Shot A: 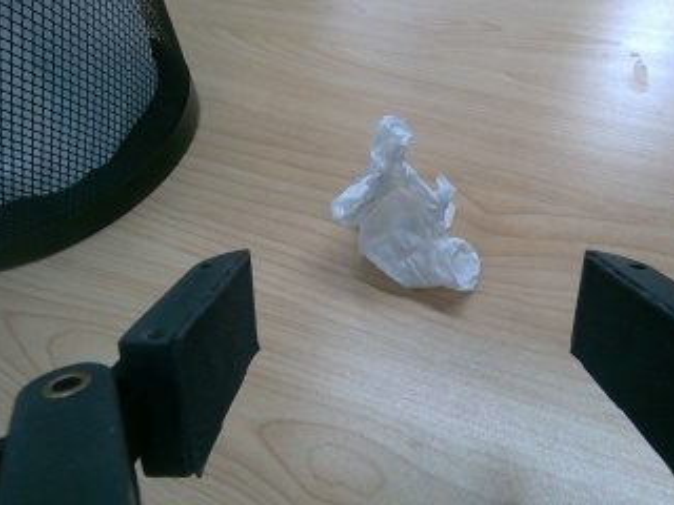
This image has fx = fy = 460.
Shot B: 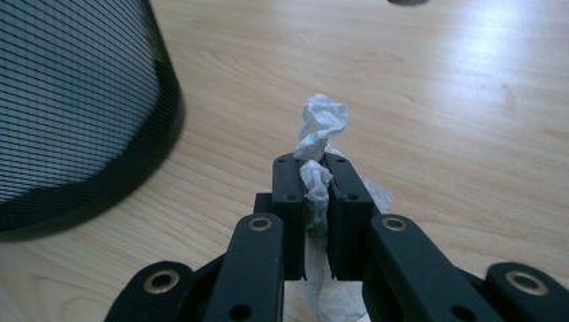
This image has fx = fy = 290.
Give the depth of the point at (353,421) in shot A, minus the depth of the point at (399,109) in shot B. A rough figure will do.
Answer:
-72 mm
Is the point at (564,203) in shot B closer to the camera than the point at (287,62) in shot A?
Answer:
Yes
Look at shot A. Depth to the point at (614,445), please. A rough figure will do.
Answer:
133 mm
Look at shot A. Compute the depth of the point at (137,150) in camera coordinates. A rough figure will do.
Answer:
242 mm
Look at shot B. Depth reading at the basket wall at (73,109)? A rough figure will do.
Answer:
167 mm
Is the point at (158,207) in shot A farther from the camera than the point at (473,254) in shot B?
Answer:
Yes
